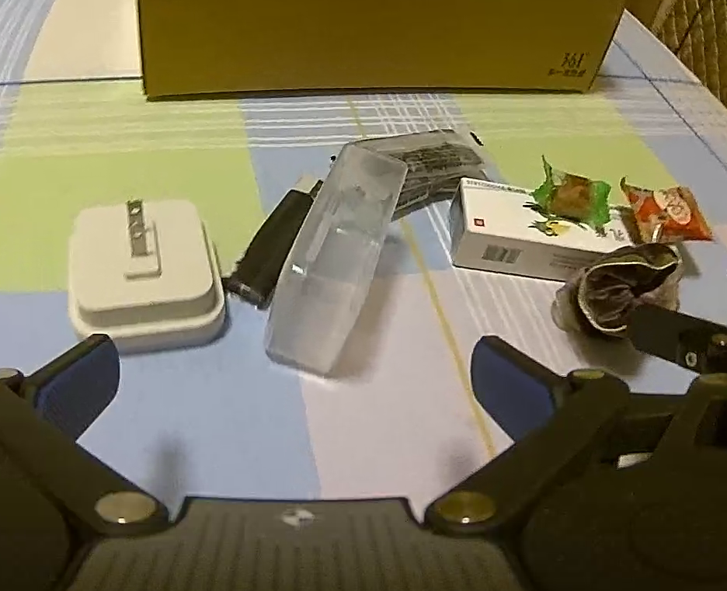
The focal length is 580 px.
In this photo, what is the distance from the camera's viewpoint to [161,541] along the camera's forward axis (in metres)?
0.058

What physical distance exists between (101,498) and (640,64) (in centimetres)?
56.6

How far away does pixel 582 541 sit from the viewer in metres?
0.058

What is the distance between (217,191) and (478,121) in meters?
0.185

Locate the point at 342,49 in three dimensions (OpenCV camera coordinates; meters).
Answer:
(-0.011, -0.150, 0.332)

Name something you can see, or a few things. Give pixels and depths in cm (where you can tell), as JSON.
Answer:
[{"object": "adapter", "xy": [145, 276], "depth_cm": 21.4}, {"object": "clear case", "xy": [335, 268]}, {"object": "scrunchie", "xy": [615, 291], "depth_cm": 24.6}]

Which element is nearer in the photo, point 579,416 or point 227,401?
point 579,416

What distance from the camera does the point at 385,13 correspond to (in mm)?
316

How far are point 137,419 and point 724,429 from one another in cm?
19.5

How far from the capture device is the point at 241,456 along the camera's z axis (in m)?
0.210

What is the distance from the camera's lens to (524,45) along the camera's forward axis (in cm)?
36.4

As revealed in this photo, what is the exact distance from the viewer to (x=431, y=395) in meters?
0.243

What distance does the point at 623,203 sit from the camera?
0.349m

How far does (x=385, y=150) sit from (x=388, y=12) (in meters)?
0.093

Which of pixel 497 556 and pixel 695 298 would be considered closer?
pixel 497 556

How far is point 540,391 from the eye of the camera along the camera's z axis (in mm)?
109

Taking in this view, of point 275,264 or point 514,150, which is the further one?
point 514,150

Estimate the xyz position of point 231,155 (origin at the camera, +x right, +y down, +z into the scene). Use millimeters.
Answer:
(-73, -77, 310)
